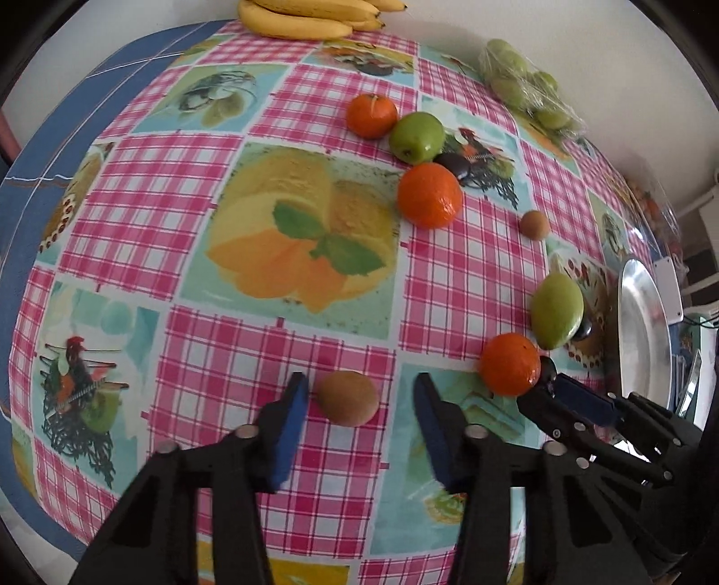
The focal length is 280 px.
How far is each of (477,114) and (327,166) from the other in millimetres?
196

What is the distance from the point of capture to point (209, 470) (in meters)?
0.061

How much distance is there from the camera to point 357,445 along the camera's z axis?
0.418ft

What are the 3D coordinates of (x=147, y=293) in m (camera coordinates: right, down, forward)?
(-0.118, -0.009, 0.121)

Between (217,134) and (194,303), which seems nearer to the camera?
(194,303)

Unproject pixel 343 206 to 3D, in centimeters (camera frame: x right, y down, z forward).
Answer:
(-0.9, -6.2, 15.9)

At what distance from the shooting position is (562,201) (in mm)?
220

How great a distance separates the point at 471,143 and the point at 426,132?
8.4cm

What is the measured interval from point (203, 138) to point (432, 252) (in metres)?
0.184

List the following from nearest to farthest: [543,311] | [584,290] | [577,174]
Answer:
[543,311], [584,290], [577,174]

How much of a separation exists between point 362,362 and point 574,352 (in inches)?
7.12

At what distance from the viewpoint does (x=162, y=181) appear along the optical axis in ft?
0.451

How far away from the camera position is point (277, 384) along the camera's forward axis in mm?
127

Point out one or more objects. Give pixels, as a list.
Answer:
- blue cloth (27, 171)

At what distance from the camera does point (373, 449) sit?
0.421 ft

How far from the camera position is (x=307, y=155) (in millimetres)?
163

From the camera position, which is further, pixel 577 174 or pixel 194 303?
pixel 577 174

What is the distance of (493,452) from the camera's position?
6.4cm
